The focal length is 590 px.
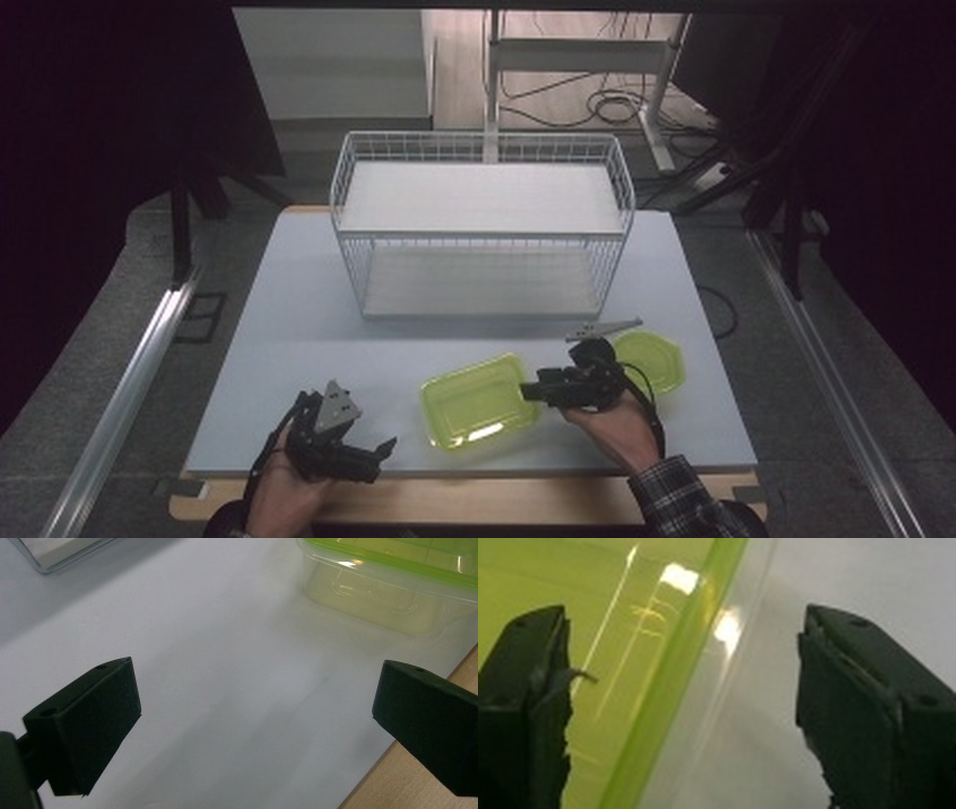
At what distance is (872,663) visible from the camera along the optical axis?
84mm

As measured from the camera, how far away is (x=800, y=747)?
15.4cm

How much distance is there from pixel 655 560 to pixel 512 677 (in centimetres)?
10.9

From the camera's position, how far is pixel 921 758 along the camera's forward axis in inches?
2.96

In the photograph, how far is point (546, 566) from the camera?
0.187m

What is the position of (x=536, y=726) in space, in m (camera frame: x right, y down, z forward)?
(-0.022, 0.007, 0.072)

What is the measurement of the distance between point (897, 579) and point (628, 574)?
0.250 ft

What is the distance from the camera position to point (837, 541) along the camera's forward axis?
17.1 cm

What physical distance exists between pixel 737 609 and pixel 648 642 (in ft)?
0.092

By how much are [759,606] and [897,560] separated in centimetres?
3.9

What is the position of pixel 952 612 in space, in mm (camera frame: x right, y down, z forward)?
(58, -16, 156)

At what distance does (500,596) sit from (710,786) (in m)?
0.095

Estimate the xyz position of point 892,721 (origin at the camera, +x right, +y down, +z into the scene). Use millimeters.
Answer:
(21, 5, 76)

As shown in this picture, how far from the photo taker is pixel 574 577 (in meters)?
0.182

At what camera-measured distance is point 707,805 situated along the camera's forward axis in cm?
15.5

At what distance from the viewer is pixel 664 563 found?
0.177 metres

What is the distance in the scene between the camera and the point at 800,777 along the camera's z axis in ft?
0.498
